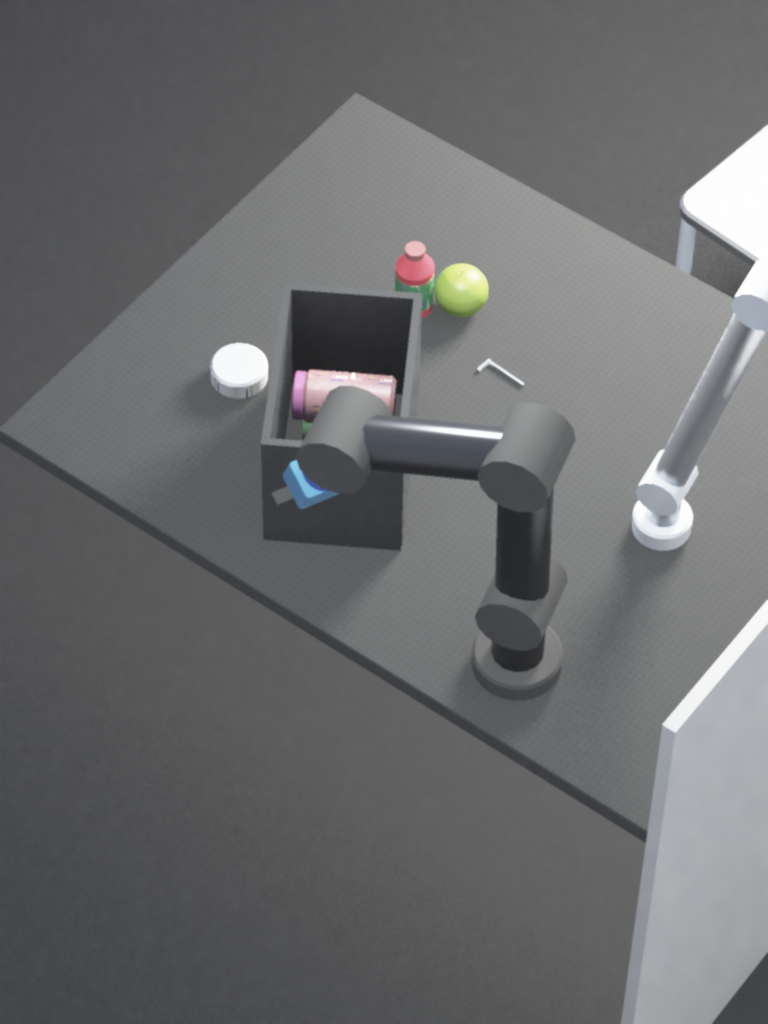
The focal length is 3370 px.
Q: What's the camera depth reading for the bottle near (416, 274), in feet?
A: Around 16.6 ft
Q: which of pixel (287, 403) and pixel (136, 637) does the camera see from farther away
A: Pixel (136, 637)
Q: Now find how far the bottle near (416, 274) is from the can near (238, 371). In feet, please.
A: Around 1.0 ft
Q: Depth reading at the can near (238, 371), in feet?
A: Around 16.4 ft
